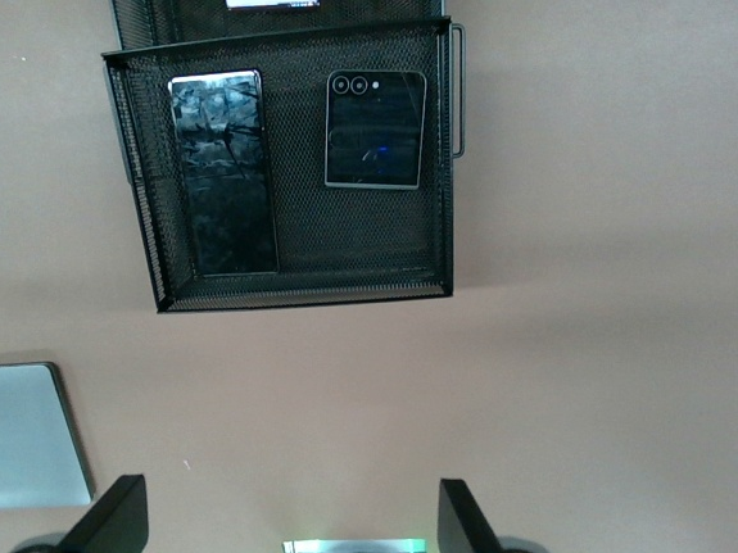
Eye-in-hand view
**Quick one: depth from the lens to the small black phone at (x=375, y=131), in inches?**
Approximately 14.5 inches.

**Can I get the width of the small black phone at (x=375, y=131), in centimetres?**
Approximately 7.3 centimetres.

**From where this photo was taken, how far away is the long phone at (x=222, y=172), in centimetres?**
Approximately 40.4 centimetres.

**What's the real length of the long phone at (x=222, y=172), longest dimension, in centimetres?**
Approximately 15.9 centimetres.

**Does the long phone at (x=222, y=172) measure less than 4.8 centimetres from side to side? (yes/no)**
No.

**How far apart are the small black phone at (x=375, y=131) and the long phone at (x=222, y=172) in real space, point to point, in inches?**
Approximately 5.0 inches.

